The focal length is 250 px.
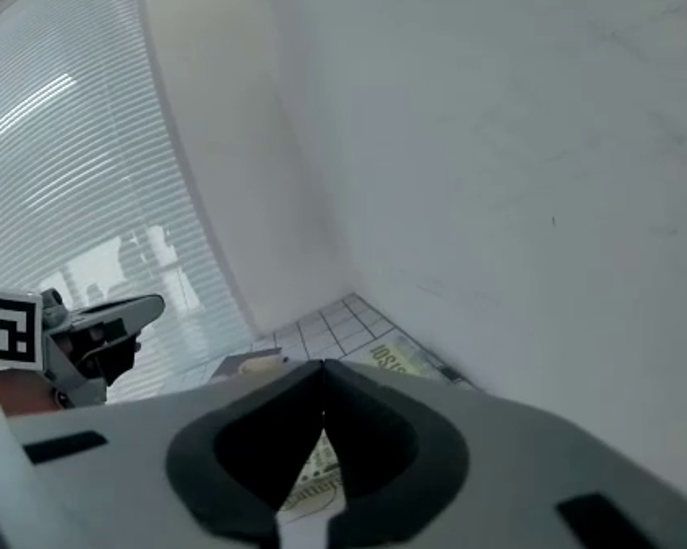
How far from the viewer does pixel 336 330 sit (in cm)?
56.5

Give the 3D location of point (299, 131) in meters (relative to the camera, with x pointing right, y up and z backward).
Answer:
(-0.103, 0.336, -0.519)

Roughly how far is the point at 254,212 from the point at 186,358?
1.460 ft

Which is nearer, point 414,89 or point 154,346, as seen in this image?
point 414,89

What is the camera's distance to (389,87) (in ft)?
0.721

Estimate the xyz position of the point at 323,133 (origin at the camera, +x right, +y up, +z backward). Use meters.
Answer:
(-0.035, 0.264, -0.417)

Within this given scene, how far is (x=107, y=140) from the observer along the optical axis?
40.8cm

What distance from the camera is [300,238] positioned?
2.037 feet

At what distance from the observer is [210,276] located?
57.8 cm

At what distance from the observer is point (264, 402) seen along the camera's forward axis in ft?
0.253

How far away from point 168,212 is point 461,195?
2.035ft

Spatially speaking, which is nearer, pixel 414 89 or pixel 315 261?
pixel 414 89

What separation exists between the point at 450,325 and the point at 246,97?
0.653 metres

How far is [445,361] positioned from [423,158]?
30.0 centimetres

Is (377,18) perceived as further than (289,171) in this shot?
No

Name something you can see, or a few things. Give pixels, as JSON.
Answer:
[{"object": "green book", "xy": [392, 359]}]

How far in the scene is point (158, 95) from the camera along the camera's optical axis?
0.422m

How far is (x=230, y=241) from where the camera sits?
0.571 meters
